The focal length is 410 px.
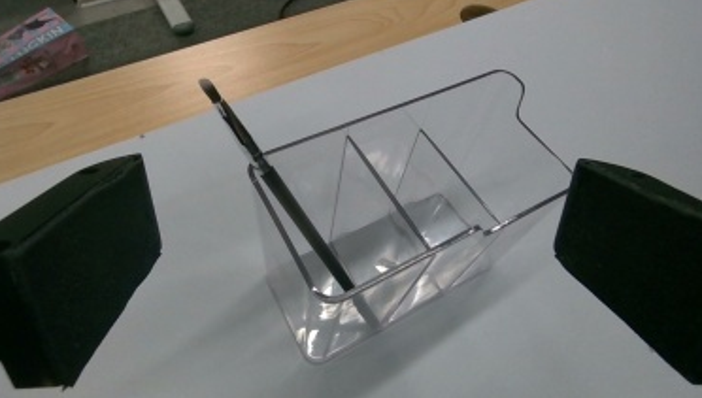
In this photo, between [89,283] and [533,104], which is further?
[533,104]

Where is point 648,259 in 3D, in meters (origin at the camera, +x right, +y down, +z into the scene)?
(0.052, 0.011, 0.073)

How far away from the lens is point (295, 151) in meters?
0.155

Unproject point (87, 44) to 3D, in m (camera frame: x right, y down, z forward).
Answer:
(-0.833, -0.489, 1.264)

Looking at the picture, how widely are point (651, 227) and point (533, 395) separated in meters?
0.175

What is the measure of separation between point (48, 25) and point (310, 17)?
116.2cm

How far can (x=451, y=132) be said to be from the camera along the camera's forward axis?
211 millimetres

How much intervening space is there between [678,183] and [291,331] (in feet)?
0.968

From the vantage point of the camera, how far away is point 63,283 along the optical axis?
60 millimetres

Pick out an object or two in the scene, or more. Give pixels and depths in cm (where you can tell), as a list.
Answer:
- thin brush (278,185): 15.2 cm
- clear organiser (406,210)

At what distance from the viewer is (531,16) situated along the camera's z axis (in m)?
0.404

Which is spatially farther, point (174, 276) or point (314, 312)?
point (174, 276)

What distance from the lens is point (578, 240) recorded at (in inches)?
3.44

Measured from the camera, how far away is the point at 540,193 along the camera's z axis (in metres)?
0.192

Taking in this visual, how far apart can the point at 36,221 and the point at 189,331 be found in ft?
0.551

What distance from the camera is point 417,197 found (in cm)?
21.5

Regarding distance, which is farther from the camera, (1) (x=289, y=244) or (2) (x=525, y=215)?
(2) (x=525, y=215)

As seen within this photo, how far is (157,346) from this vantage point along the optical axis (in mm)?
202
